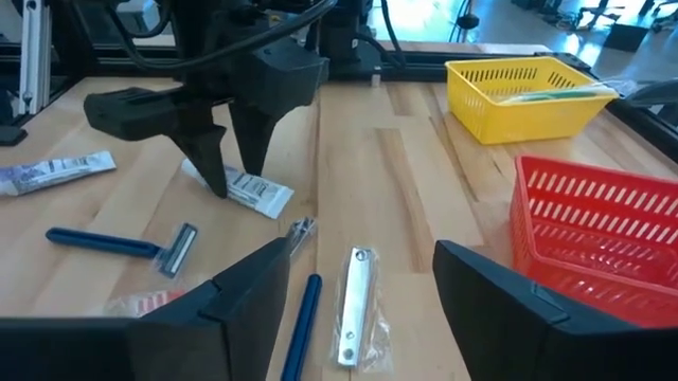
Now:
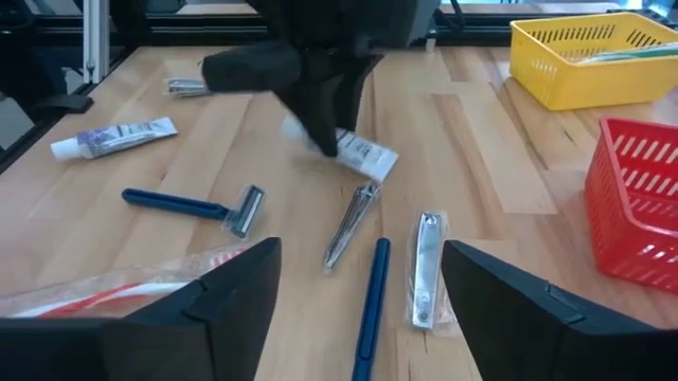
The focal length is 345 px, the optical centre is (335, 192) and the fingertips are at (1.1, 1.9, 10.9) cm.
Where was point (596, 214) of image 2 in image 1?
[515, 245]
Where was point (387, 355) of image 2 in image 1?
out of view
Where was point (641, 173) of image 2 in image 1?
[555, 204]
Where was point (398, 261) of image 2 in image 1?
[327, 298]
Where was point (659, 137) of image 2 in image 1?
[567, 172]
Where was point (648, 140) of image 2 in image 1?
[558, 175]
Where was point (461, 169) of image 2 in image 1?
[396, 203]
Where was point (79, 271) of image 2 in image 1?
out of view
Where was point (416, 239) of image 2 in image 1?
[346, 275]
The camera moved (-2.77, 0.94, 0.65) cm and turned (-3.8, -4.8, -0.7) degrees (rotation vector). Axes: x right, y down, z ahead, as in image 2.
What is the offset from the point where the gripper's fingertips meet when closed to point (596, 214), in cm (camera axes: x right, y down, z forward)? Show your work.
Match in image 1: (515, 245)
Lens distortion: small
With the camera's turn undone = (515, 245) rotated by (3.8, 4.8, 0.7) degrees = (551, 226)
Parallax in x = 551 - 596 = -45 px
Pixels from centre = 551 - 335 = 216 px
Depth = (focal length * move right - pixels from centre * move ahead) / parallax = (345 * (-2.77) - 216 * 0.65) / (-45) = (-955.65 - 140.4) / (-45) = -1096.05 / (-45) = 24.4 cm
Right of the camera ~ 18.7 cm
Down from the camera ~ 1.6 cm
Offset = (right, down, depth) - fingertips = (18.7, 1.6, 24.4) - (1.1, 1.9, 10.9) = (17.6, -0.3, 13.5) cm
Between the fingers? no
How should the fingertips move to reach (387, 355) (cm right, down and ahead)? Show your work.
Match in image 1: out of view, so can't triangulate
Estimated depth ~ 18.8 cm
Right of the camera = (x - centre x) * depth / focal length = (387 - 335) * 18.8 / 345 = 2.8 cm
Down from the camera = (y - centre y) * depth / focal length = (355 - 192) * 18.8 / 345 = 8.9 cm
Offset = (right, down, depth) - fingertips = (2.8, 8.9, 18.8) - (1.1, 1.9, 10.9) = (1.7, 7.0, 7.9) cm
Between the fingers? no
